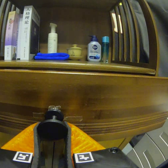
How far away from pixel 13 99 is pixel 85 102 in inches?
4.21

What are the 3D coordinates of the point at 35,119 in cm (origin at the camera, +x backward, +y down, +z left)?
(-15.0, 6.4, 7.3)

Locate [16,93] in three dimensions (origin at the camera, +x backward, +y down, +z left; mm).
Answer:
(-135, 17, 96)

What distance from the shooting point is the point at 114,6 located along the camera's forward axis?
0.437m

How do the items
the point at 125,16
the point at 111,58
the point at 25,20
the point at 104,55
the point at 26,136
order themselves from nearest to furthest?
the point at 26,136 → the point at 25,20 → the point at 125,16 → the point at 104,55 → the point at 111,58

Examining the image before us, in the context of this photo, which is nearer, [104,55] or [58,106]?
[58,106]

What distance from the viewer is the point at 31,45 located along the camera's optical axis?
0.359 metres

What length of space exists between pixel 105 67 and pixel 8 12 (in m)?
0.503

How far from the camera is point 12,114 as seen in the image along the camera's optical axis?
0.143 metres

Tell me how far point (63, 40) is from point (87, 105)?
483 mm

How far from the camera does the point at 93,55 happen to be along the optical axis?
18.87 inches

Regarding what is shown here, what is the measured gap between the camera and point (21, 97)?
0.453ft

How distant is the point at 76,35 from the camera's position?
0.531 metres

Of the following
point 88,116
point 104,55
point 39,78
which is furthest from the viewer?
point 104,55

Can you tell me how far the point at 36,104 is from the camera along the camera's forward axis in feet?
0.472

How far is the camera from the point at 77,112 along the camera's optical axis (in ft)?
0.518

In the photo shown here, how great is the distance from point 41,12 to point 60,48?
28.5cm

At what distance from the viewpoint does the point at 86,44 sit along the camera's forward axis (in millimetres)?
550

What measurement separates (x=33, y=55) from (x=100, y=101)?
1.218 feet

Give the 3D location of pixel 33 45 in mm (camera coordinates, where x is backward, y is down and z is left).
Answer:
(-391, -186, 200)

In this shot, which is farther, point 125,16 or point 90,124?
point 125,16

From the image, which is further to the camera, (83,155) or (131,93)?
(131,93)

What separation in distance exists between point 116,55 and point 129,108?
433 millimetres
